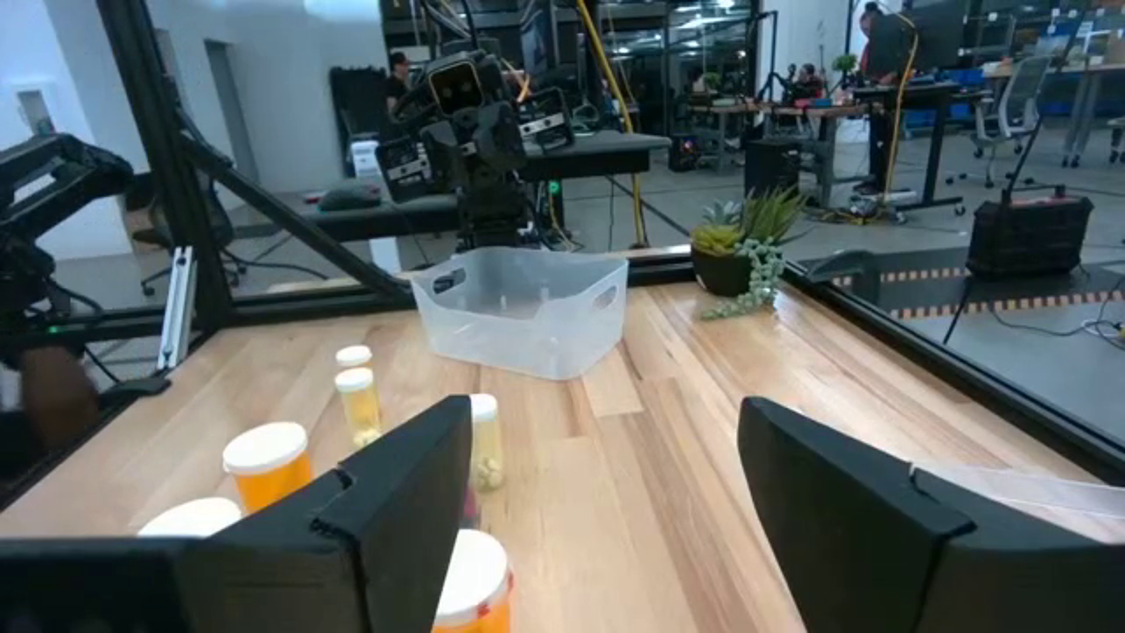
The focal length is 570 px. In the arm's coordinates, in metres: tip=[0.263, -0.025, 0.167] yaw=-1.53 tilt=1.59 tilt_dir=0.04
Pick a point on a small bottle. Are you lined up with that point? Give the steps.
Small bottle: pixel (486, 473)
Going straight down, the gripper lands: below the picture
Gap right in the picture: about -0.070 m
Gap up in the picture: about 0.233 m
Picture right, in the arm's axes = (cos(yaw), sin(yaw)) = (cos(-1.53), sin(-1.53)) = (0.041, -0.999)
Picture up, in the arm's axes = (-sin(yaw), cos(yaw)) = (0.999, 0.041)
Move = gap right * picture right + gap up * picture up = -0.070 * (0.041, -0.999) + 0.233 * (0.999, 0.041) = (0.230, 0.079) m
New position = tip + move = (0.263, -0.025) + (0.230, 0.079) = (0.493, 0.054) m
Length of the move = sqrt(0.230^2 + 0.079^2) = 0.243 m
Lined up (within 0.02 m)? 0.243 >= 0.02, so no
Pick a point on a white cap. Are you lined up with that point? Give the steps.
White cap: pixel (271, 445)
Going straight down, the gripper lands: below the picture
Gap right in the picture: about -0.190 m
Gap up in the picture: about 0.201 m
Picture right, in the arm's axes = (cos(yaw), sin(yaw)) = (cos(-1.53), sin(-1.53)) = (0.041, -0.999)
Picture up, in the arm's axes = (-sin(yaw), cos(yaw)) = (0.999, 0.041)
Move = gap right * picture right + gap up * picture up = -0.190 * (0.041, -0.999) + 0.201 * (0.999, 0.041) = (0.193, 0.198) m
New position = tip + move = (0.263, -0.025) + (0.193, 0.198) = (0.456, 0.173) m
Length of the move = sqrt(0.193^2 + 0.198^2) = 0.277 m
Lined up (within 0.02 m)? 0.277 >= 0.02, so no
